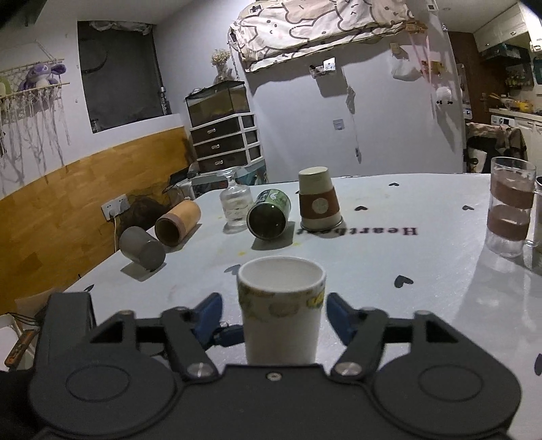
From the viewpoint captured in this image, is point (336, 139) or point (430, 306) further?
point (336, 139)

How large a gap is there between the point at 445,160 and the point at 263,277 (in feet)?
4.257

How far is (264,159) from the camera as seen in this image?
143.7 cm

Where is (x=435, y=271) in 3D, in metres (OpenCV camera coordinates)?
(0.204, 0.047, 0.275)

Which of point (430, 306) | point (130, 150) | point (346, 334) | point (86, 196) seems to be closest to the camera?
point (346, 334)

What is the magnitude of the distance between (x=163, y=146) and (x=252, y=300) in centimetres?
155.7

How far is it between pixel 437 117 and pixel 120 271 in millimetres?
1383

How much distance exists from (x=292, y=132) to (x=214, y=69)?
2.090 ft

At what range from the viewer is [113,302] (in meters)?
0.367

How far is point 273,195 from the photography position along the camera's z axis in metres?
0.457

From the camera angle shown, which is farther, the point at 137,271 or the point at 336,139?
the point at 336,139

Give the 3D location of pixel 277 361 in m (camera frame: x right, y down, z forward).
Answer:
(0.000, 0.068, 0.124)

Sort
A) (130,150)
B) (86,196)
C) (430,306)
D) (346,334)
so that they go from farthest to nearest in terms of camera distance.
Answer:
1. (130,150)
2. (86,196)
3. (430,306)
4. (346,334)

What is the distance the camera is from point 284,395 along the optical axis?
0.159 feet

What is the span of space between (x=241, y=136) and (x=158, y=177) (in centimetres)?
57.4

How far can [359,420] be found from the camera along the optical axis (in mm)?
39

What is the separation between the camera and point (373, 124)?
111.0 centimetres

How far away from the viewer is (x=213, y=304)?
11.7 centimetres

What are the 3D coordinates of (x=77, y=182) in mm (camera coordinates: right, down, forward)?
(-960, -254, 914)

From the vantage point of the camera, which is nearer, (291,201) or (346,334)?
(346,334)

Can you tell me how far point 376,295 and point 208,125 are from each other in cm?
125.4

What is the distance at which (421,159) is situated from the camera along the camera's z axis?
1.084 m

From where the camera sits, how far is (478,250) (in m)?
0.278
